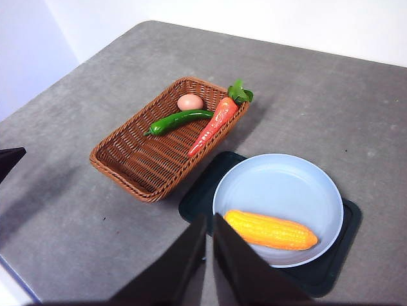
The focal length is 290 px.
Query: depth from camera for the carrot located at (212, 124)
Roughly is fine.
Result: 56 centimetres
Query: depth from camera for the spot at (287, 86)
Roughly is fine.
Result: 68 centimetres
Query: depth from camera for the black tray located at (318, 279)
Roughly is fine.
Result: 40 centimetres
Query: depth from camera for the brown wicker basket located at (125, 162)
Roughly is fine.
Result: 60 centimetres
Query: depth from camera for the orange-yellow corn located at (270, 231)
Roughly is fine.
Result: 41 centimetres
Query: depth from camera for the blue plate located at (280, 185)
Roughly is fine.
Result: 50 centimetres
